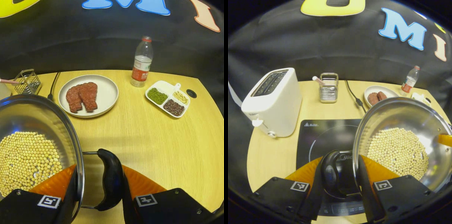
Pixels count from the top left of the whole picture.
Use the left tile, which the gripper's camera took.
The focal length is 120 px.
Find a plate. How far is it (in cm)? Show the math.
Position in the image: (106, 92)
Edge pixels: (58, 96), (118, 96)
Apparent size = 118 - 58 = 60 px
True size ≈ 21.0 cm
Distance from the camera = focal length × true size / apparent size = 120 × 21.0 / 60 = 42.0 cm
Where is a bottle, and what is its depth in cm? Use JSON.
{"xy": [141, 62], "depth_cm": 34.4}
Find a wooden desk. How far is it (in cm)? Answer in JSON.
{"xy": [162, 144], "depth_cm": 29.4}
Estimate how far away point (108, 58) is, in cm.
46.9
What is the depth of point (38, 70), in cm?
51.1
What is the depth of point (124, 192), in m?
0.08
